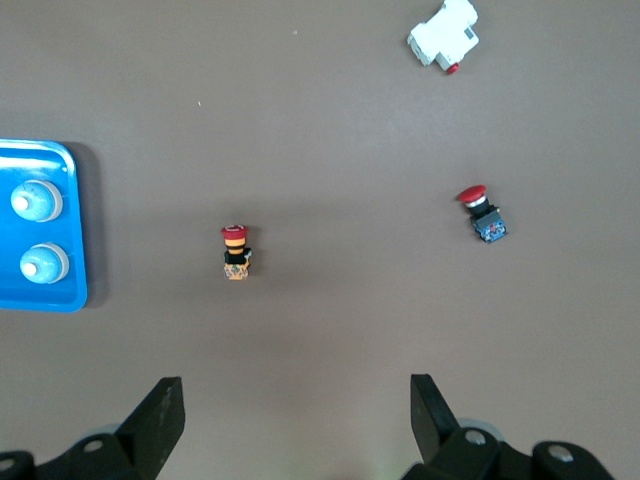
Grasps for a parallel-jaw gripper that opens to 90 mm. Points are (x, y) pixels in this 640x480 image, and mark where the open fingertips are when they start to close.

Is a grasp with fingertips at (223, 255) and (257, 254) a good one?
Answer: Yes

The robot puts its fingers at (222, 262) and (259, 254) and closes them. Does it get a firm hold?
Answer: Yes

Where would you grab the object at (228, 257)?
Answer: [[221, 251], [258, 250]]

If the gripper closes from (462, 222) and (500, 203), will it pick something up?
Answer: Yes

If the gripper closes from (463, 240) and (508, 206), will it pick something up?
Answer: Yes

